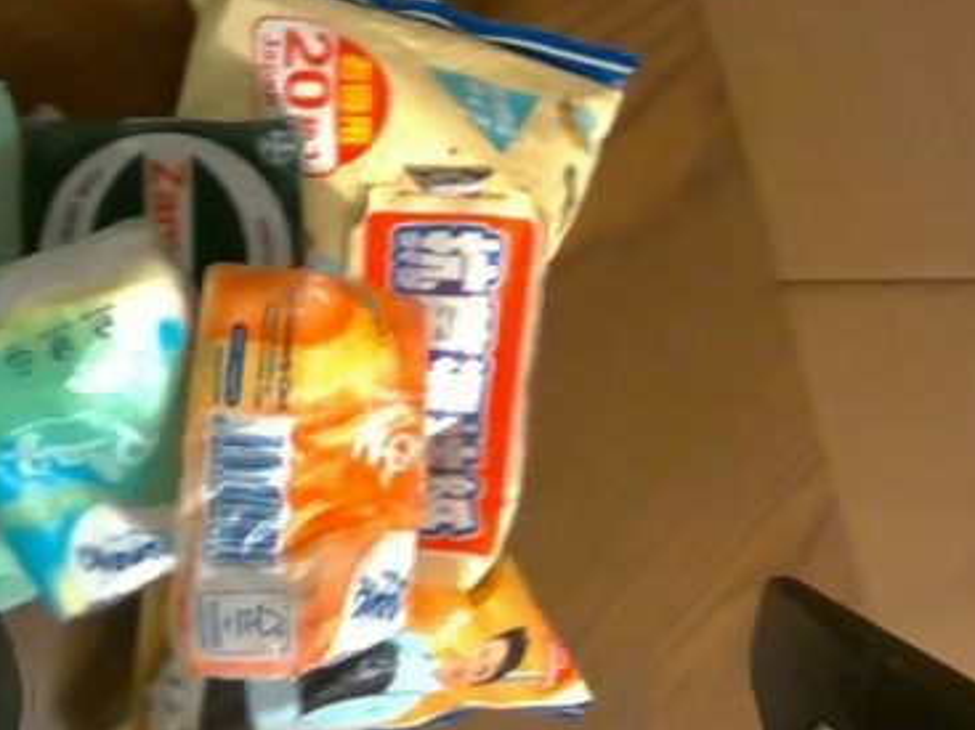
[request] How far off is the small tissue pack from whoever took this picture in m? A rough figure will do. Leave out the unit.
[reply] 0.16
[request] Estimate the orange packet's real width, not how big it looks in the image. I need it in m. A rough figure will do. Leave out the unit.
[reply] 0.05
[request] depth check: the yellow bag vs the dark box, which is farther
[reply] yellow bag
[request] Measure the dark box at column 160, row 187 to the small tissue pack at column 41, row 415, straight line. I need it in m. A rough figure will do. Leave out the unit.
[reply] 0.05
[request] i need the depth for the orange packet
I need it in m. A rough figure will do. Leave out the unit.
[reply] 0.16
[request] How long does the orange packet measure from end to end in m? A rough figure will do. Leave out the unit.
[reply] 0.08
